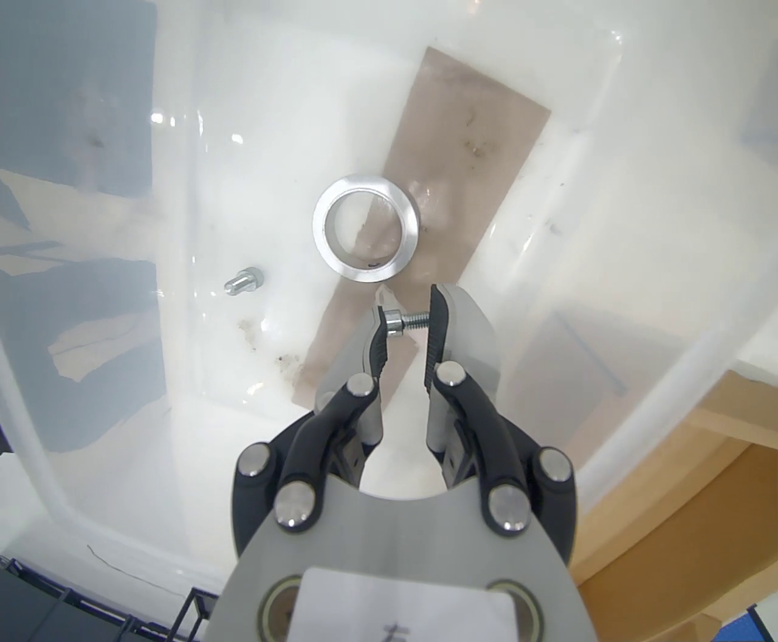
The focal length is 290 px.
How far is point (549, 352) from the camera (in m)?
0.174
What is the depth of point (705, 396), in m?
0.174
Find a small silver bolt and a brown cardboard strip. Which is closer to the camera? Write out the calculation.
Small silver bolt: at (250, 279), depth: about 15.5 cm
Brown cardboard strip: at (465, 134), depth: about 12.8 cm
Depths: 12.8 < 15.5
Closer: brown cardboard strip
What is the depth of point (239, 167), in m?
0.137
